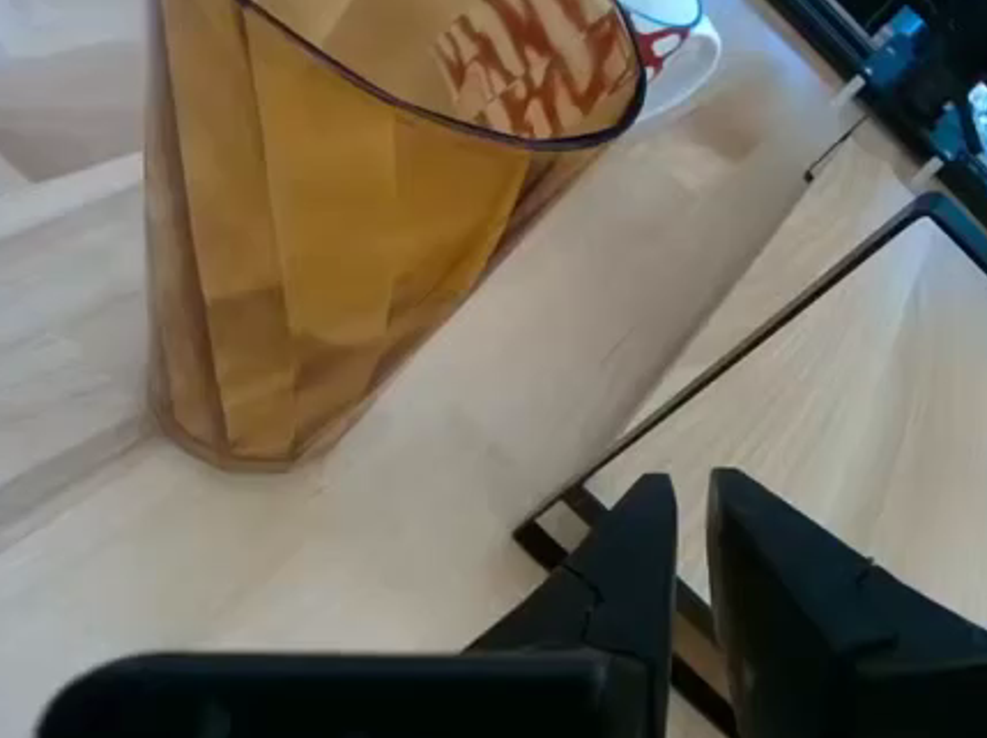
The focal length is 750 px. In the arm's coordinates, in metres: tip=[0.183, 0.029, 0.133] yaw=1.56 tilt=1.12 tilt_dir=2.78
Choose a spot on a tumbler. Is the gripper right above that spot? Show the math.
Tumbler: pixel (323, 214)
Where the gripper would land: (338, 715)
Error right in the image ≈ -0.057 m
Error up in the image ≈ 0.052 m
Image right, in the arm's axes = (cos(yaw), sin(yaw)) = (cos(1.56), sin(1.56)) = (0.011, 1.000)
Image up, in the arm's axes = (-sin(yaw), cos(yaw)) = (-1.000, 0.011)
Move = error right × image right + error up × image up = -0.057 × (0.011, 1.000) + 0.052 × (-1.000, 0.011) = (-0.053, -0.056) m
Target = tip + move = (0.183, 0.029) + (-0.053, -0.056) = (0.130, -0.027) m
Length of the move = √((-0.053)² + (-0.056)²) = 0.077 m
Lined up (within 0.02 m)? 0.077 ≥ 0.02, so no
